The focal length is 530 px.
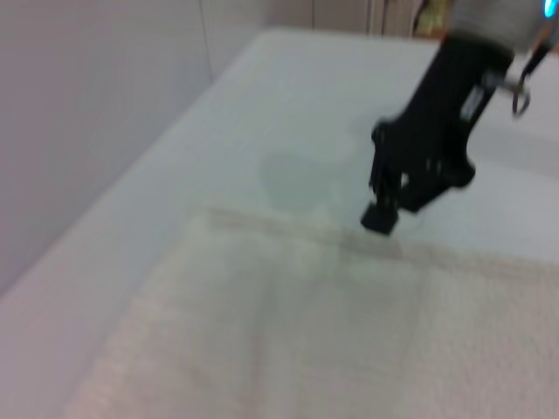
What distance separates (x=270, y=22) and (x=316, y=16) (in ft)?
0.710

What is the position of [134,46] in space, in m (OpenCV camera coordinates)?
(-0.130, -0.155, 0.502)

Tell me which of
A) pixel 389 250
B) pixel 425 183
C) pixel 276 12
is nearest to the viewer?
pixel 425 183

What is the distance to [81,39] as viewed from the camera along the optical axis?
0.436 m

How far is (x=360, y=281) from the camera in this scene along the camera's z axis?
40.1cm

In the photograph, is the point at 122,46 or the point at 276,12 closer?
the point at 122,46

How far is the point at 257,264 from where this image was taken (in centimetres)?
42.0

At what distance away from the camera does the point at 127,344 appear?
0.371 meters

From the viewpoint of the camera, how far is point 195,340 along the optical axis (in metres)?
0.369

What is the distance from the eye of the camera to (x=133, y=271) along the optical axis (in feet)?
1.393

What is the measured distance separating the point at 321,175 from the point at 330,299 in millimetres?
153

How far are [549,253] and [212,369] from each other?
0.270 meters

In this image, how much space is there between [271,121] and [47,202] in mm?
251

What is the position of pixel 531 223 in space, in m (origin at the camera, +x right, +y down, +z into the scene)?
(0.212, 0.009, 0.442)

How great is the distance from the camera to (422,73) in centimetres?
64.8

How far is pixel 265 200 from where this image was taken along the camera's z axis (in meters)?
0.480

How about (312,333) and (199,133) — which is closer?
(312,333)

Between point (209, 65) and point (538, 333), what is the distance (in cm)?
45.7

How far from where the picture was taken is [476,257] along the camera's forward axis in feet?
1.357

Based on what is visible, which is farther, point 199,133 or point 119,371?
point 199,133

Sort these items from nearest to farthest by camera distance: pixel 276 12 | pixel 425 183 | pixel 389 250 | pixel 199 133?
pixel 425 183, pixel 389 250, pixel 199 133, pixel 276 12

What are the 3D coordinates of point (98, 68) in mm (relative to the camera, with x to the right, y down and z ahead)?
(-151, -123, 461)

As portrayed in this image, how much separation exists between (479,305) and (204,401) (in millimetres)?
201
